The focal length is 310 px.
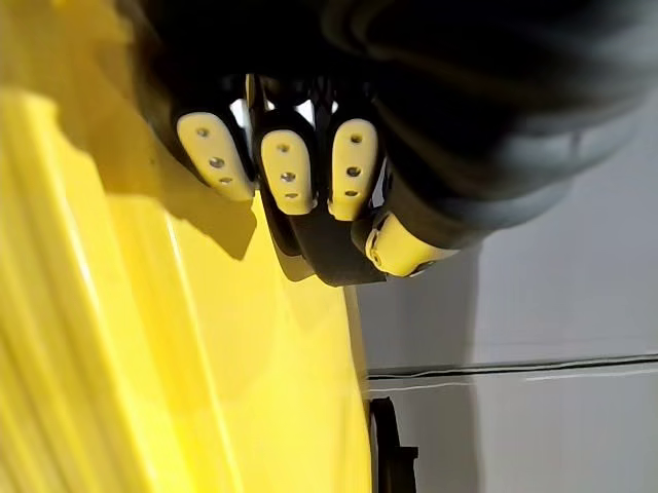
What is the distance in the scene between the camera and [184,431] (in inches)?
3.56

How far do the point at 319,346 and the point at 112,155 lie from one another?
17.9cm

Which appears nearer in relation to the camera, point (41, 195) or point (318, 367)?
point (41, 195)

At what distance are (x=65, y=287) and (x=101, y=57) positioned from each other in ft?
0.18

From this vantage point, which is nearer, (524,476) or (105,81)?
(105,81)

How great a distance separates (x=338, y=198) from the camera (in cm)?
9.4

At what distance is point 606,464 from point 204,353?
1252mm

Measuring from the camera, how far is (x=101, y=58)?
0.07 metres

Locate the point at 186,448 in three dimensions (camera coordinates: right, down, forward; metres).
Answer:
(-0.044, 0.057, 0.091)

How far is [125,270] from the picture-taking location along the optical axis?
0.253 ft

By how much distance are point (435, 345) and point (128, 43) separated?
86.1cm

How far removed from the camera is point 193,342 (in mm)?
93

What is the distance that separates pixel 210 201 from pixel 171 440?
0.07 metres

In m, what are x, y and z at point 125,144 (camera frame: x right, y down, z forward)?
(-0.053, -0.028, 0.079)

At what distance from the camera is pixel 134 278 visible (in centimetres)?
7.9

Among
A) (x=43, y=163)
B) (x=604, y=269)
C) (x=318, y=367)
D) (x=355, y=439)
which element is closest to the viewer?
(x=43, y=163)

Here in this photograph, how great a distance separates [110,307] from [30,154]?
36 mm

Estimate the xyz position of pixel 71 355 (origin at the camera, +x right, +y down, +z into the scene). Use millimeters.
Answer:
(-64, 24, 75)

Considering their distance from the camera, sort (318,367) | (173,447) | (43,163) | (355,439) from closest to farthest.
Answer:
(43,163) → (173,447) → (318,367) → (355,439)

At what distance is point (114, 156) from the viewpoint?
0.253 feet

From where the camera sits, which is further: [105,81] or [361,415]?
[361,415]

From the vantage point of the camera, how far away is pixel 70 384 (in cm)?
7.7

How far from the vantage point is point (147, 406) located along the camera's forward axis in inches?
3.16
